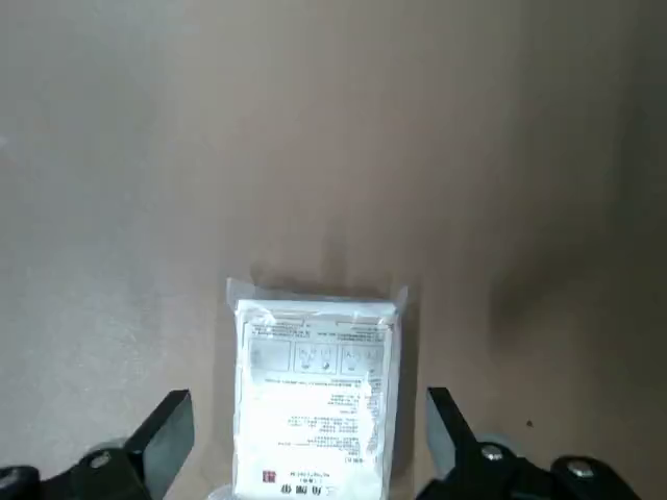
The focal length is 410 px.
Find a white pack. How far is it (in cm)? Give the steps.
Position in the image: (318, 358)
Edge pixels: (235, 390), (395, 399)
Span in the image = √((395 − 235)² + (399 − 390)²) = 160 px
Actual span ≈ 7.4 cm
Depth = focal length × actual span ÷ span in the image = 410 × 7.4 ÷ 160 = 19.0 cm
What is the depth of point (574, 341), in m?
0.194
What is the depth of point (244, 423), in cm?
18.5
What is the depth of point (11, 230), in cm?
20.4
